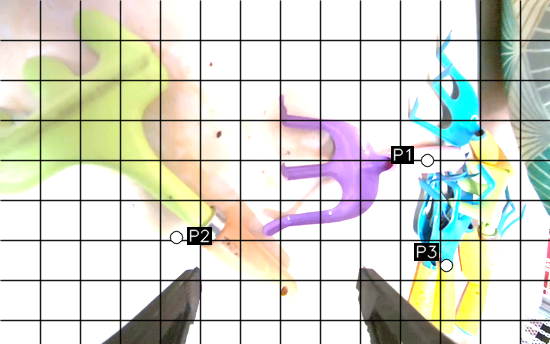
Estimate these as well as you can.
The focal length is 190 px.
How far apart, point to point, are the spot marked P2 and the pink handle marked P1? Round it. Roughly 21cm.
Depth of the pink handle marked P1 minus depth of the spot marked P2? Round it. Roughly 6cm.
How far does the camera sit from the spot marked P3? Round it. Roughly 23cm.
